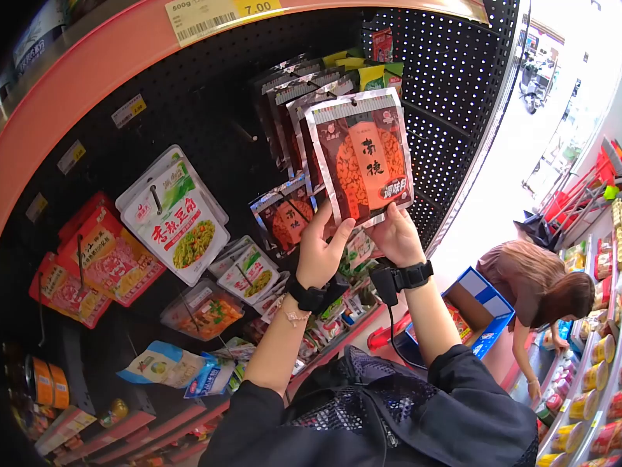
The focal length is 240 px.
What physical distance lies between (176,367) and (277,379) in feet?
0.837

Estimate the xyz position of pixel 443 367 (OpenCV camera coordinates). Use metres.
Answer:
(0.193, 0.200, 0.274)

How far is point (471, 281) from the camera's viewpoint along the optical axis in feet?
3.374

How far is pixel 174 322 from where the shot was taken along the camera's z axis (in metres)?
0.393

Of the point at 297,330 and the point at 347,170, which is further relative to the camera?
the point at 297,330

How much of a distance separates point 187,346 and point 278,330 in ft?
2.803

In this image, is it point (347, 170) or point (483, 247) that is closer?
point (347, 170)

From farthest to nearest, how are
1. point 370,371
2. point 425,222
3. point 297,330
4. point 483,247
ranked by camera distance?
point 483,247, point 425,222, point 370,371, point 297,330

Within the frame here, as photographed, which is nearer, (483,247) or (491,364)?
(491,364)

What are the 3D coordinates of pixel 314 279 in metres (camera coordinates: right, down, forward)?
(0.004, 0.056, 0.293)

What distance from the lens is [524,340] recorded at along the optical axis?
681mm

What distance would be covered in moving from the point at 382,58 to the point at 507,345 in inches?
59.81

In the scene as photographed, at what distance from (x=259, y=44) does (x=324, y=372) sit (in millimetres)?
638

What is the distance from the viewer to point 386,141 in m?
0.281

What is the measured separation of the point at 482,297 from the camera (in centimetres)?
62.9

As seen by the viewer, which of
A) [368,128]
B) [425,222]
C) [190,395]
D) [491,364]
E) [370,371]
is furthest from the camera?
[491,364]

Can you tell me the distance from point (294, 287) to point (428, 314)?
0.207 m

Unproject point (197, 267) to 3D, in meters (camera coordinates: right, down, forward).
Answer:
(-0.162, 0.048, 0.312)

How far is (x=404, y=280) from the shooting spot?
354 mm

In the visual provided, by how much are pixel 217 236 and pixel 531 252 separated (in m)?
1.222

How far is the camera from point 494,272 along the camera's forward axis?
0.954m

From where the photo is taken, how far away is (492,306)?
0.607 metres

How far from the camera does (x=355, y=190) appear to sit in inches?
11.37
